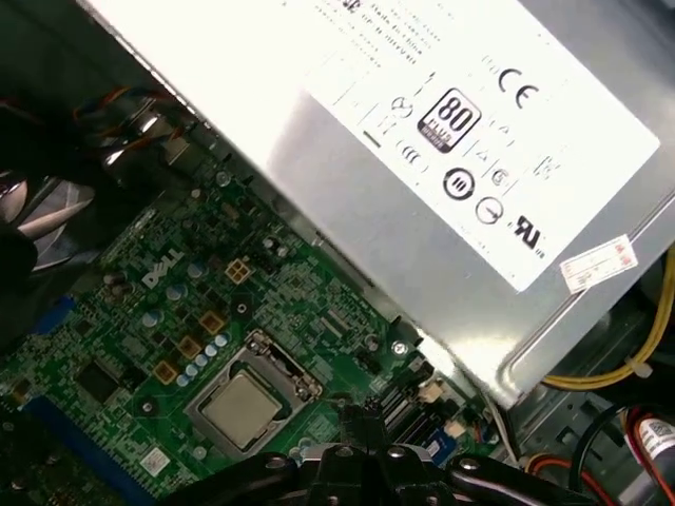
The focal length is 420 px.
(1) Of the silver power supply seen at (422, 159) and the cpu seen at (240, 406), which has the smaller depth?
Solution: The silver power supply is closest.
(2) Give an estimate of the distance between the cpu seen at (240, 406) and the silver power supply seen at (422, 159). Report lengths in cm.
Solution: Approximately 18.3 cm.
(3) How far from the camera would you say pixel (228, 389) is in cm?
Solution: Close to 22.2 cm.
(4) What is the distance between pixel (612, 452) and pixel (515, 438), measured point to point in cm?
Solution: About 6.6 cm.
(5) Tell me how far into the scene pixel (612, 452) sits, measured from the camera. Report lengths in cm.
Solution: That's 23.7 cm.
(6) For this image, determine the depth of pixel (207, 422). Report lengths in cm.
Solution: 22.4 cm or so.
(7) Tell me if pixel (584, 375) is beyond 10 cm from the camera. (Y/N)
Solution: Y
